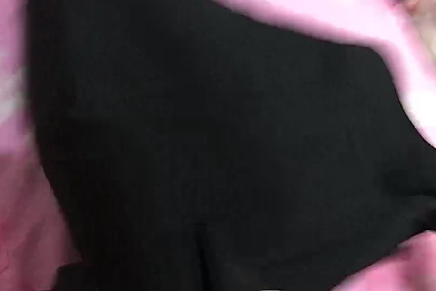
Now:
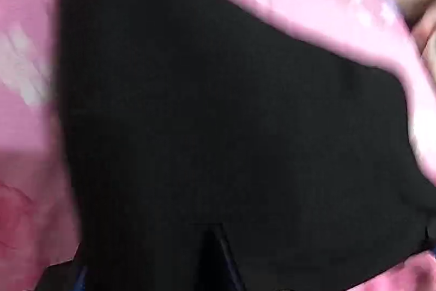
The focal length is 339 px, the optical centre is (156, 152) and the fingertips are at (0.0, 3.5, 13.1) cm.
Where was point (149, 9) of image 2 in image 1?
[116, 1]
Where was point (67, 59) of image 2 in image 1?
[38, 67]
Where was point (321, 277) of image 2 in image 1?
[316, 268]
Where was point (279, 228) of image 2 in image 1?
[277, 223]
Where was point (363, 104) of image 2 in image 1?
[347, 86]
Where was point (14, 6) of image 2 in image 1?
out of view
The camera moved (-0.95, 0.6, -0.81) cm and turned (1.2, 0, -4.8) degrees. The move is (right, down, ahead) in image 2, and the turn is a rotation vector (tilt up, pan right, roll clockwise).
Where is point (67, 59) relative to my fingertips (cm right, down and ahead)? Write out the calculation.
In image 1: (38, 67)
Lens distortion: too large to triangulate
Estimated depth ≈ 17.1 cm
Right of the camera ≈ -4.7 cm
Down from the camera ≈ -4.9 cm
From the fingertips = (right, down, depth) − fingertips = (-4.7, -4.9, 17.1) − (0.0, 3.5, 13.1) = (-4.7, -8.4, 4.0) cm
Between the fingers? no
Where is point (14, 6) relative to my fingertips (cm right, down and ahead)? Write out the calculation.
In image 1: out of view, so can't triangulate
Estimated depth ≈ 20.2 cm
Right of the camera ≈ -9.7 cm
Down from the camera ≈ -9.9 cm
From the fingertips = (right, down, depth) − fingertips = (-9.7, -9.9, 20.2) − (0.0, 3.5, 13.1) = (-9.7, -13.4, 7.1) cm
Between the fingers? no
